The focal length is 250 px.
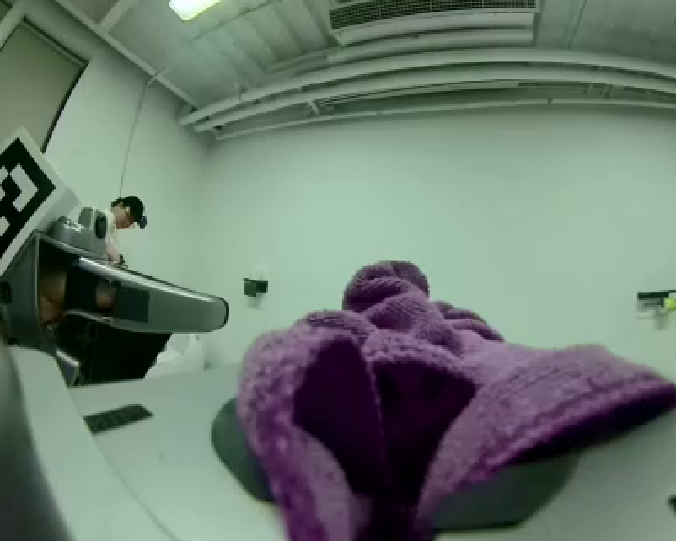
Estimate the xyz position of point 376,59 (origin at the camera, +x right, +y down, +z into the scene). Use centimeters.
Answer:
(19.9, -138.0, 131.5)

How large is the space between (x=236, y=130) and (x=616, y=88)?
3.61 m

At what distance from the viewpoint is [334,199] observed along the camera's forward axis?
1979 millimetres

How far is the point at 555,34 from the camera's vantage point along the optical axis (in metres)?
0.89

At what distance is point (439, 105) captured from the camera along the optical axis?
153.9 cm

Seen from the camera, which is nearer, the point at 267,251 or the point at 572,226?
the point at 572,226

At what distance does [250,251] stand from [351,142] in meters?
1.31

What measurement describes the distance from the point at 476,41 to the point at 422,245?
4.630 ft

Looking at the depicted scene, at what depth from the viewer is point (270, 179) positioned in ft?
7.54

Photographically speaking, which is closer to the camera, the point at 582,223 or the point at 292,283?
the point at 582,223

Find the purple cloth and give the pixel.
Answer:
(408, 408)

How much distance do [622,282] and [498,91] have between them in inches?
66.05

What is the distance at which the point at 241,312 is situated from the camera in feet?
7.60

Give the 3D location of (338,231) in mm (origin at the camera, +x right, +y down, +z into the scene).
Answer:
(-4, -292, 1944)

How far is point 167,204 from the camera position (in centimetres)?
247.4

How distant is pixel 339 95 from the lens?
1675 millimetres

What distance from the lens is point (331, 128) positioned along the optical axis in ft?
6.73
